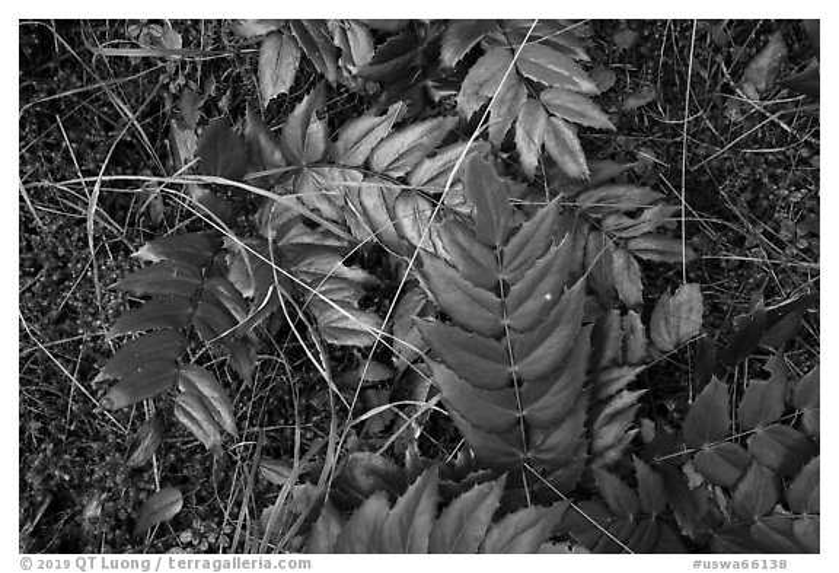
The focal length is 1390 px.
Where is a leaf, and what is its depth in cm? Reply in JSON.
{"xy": [551, 336], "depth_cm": 92.2}
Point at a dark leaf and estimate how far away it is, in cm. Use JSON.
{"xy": [523, 529], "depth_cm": 93.0}
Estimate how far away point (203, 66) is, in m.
1.111
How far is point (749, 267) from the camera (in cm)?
111.3
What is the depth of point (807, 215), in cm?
112.0
